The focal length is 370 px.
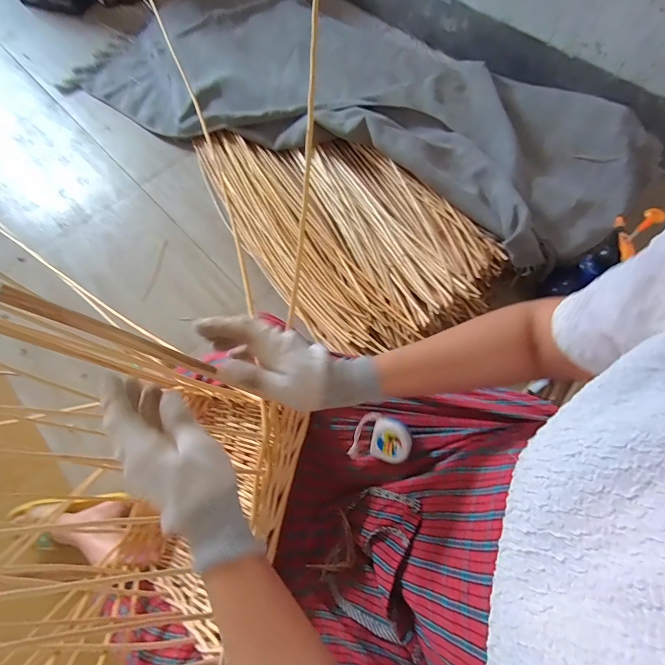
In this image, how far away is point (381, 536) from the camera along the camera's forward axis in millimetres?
467

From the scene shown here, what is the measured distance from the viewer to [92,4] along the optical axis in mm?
1498

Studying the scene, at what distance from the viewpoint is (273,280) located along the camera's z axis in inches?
39.88

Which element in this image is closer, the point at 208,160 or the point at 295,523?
the point at 295,523

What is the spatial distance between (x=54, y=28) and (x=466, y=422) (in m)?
2.09

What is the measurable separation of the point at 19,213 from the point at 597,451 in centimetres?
152.7

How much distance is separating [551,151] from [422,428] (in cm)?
101.2

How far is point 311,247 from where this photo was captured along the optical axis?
1.03m

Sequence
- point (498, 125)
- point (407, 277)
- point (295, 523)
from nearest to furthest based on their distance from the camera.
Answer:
point (295, 523), point (407, 277), point (498, 125)

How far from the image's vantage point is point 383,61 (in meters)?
1.20

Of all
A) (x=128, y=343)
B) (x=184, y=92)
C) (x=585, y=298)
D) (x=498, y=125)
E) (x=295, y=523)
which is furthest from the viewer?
(x=184, y=92)

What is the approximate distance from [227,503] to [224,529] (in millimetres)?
19

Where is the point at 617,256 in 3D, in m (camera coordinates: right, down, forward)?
(0.598, -0.159, 0.779)

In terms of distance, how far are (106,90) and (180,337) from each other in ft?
3.54

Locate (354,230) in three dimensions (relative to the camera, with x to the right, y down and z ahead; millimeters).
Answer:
(63, -289, 1059)

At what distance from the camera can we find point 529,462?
0.28 meters

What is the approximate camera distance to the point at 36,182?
1.20 metres

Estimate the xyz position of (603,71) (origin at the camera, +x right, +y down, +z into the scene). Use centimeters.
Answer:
(80.5, -77.5, 110.5)

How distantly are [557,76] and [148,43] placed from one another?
4.779 ft

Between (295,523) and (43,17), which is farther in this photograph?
(43,17)

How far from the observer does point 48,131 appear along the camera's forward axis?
4.187 ft

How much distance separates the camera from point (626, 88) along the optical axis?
109.3 centimetres

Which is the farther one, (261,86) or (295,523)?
(261,86)
